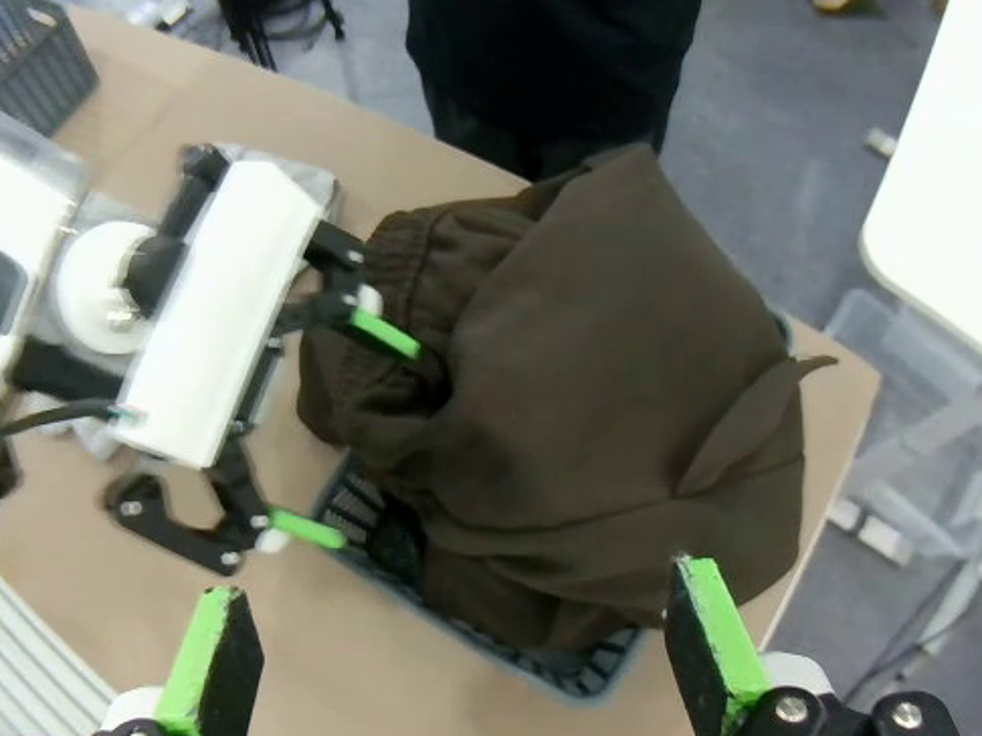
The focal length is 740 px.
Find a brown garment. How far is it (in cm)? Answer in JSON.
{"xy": [591, 425], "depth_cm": 36.2}
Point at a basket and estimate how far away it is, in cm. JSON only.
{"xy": [17, 61], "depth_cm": 63.2}
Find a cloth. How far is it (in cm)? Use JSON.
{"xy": [502, 142], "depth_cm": 86.0}
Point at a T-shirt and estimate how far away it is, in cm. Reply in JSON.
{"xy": [550, 7], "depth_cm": 62.8}
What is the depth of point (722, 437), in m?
0.377
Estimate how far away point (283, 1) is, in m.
1.970
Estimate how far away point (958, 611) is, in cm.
134.6
